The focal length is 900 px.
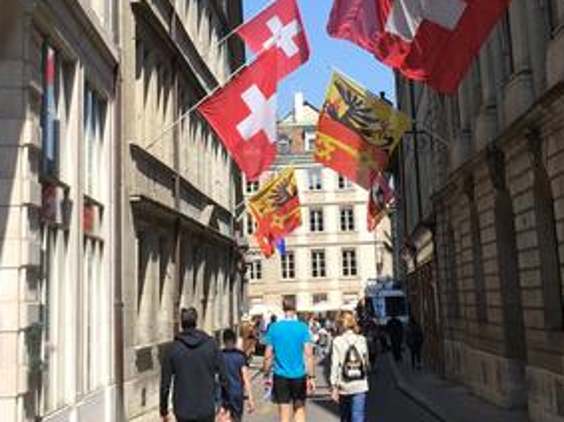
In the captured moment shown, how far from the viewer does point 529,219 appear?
16.8 m

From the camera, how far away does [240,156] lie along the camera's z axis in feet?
59.5

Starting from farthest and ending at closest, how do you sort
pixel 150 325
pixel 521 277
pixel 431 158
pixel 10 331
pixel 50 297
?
1. pixel 431 158
2. pixel 150 325
3. pixel 521 277
4. pixel 50 297
5. pixel 10 331

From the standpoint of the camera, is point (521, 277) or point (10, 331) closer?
point (10, 331)

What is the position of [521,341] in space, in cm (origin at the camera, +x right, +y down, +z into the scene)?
(500, 272, 1898)

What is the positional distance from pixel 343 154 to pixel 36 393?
48.7ft

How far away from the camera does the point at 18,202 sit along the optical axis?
35.4ft

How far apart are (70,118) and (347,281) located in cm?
6598

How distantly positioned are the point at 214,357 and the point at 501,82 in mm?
12272

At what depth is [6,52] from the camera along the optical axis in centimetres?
1099

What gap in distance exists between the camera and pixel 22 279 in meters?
10.7

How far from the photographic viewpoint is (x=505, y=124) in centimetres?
1900

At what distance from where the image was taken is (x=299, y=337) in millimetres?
12885

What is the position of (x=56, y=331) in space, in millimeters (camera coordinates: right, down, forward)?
(-3332, 1779, 13499)

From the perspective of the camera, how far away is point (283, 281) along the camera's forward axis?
3110 inches

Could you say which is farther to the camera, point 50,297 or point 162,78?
point 162,78

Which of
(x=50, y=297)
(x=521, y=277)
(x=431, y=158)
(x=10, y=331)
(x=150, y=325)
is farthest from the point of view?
(x=431, y=158)

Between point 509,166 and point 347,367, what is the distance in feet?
24.7

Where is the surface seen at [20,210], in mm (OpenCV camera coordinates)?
(-3094, -15, 10759)

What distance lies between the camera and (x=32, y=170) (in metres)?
11.1

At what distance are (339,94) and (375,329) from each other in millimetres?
17703

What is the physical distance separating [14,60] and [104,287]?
23.1 feet

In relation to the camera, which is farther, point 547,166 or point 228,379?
point 547,166
